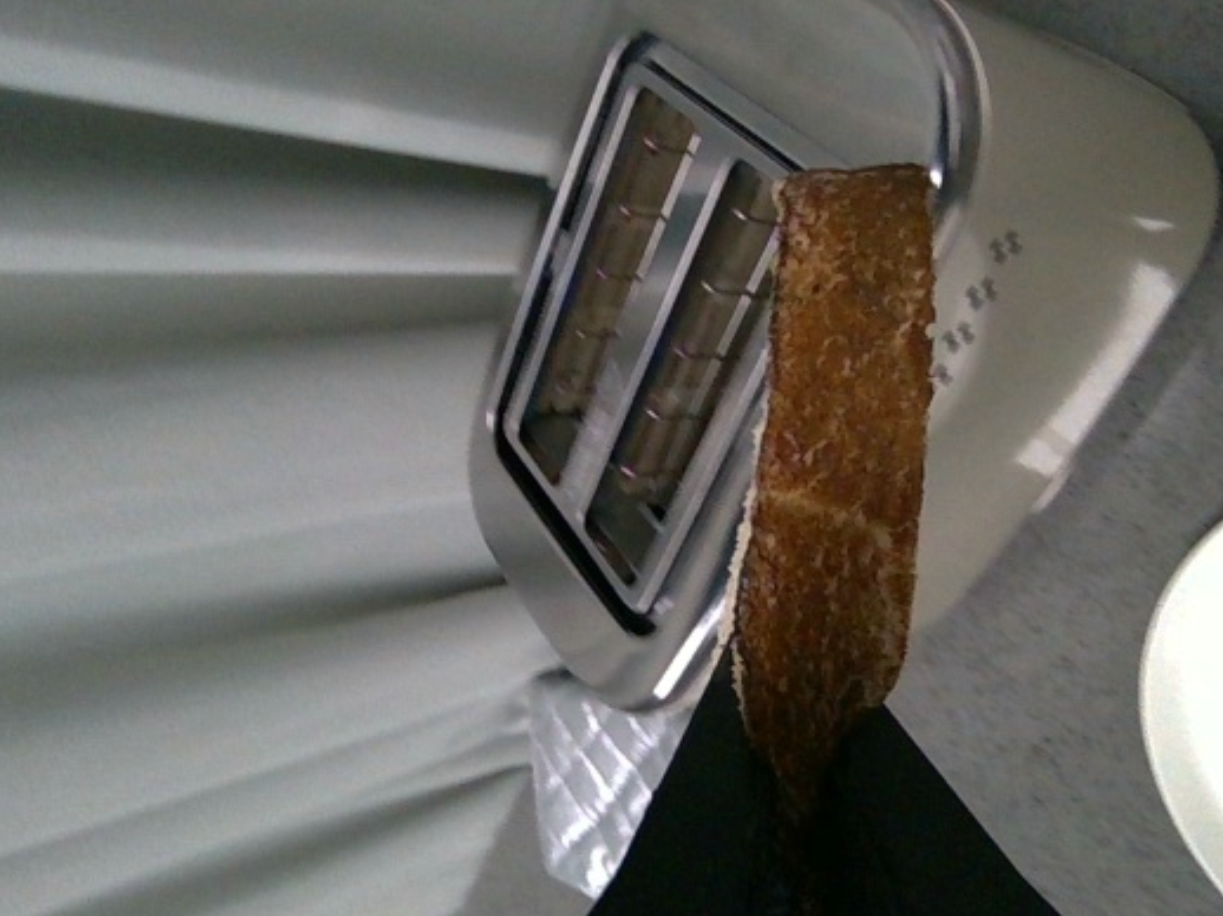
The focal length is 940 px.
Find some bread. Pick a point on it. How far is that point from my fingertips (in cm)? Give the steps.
Where the fingertips would meet: at (748, 657), depth ≈ 10.0 cm
Bread: at (832, 506), depth ≈ 8.2 cm
Ahead = object depth - fingertip depth = 8.2 - 10.0 = -1.8 cm
Right of the fingertips ≈ 0.6 cm
Down from the fingertips ≈ -1.7 cm
Total distance = sqrt(ahead^2 + right^2 + down^2) = sqrt((-1.8)^2 + 0.6^2 + (-1.7)^2) = 2.5 cm
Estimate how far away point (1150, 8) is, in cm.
34.8
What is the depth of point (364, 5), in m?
0.34
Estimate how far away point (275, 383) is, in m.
0.39
